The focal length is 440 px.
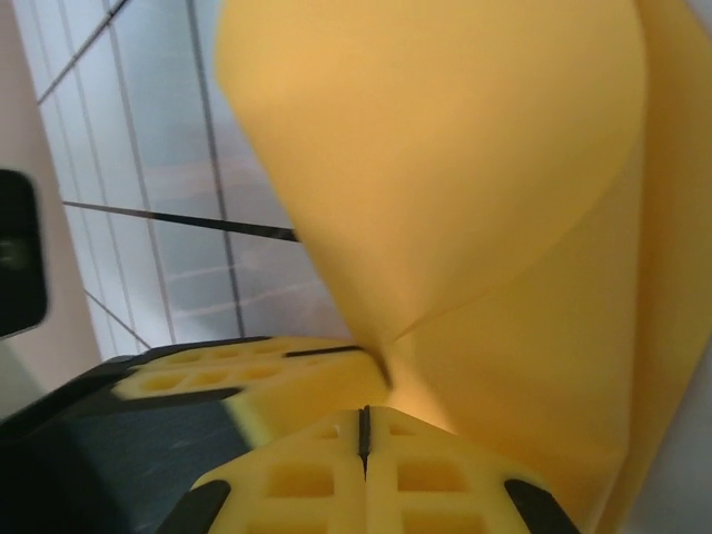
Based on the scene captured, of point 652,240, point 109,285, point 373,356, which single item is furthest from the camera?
point 109,285

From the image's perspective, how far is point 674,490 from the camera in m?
0.069

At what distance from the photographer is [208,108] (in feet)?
0.529

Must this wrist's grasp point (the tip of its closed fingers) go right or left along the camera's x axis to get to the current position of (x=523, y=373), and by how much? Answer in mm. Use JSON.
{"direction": "right", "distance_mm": 31}

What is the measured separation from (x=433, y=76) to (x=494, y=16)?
15 millimetres

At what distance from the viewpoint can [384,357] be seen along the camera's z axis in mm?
116

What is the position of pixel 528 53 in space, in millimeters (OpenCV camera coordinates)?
(28, -35, 70)

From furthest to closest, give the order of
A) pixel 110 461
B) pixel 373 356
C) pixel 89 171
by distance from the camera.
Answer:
pixel 89 171 > pixel 373 356 > pixel 110 461

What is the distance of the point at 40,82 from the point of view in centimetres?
41.0

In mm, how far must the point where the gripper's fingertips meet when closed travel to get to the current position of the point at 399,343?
25

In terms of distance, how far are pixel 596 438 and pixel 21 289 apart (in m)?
0.142

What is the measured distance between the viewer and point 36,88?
438 millimetres

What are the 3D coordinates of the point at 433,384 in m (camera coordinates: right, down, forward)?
(0.018, 0.027, 0.105)

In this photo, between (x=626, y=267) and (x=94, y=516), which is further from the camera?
(x=94, y=516)

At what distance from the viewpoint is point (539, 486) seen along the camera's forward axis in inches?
2.39

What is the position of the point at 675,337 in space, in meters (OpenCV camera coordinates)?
(0.047, 0.010, 0.064)

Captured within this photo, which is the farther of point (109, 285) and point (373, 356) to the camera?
point (109, 285)

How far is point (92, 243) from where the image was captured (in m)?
0.398

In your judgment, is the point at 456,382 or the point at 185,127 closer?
the point at 456,382

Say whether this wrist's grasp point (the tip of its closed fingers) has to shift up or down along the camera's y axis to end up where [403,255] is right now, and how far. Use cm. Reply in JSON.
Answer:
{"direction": "up", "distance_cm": 3.8}

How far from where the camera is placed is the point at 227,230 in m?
0.172

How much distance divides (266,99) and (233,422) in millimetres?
91

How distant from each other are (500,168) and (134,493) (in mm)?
97

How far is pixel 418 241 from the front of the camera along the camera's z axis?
0.098m

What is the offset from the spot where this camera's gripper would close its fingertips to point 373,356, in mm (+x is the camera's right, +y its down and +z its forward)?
(3, -11, 27)

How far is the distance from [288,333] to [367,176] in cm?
7.1
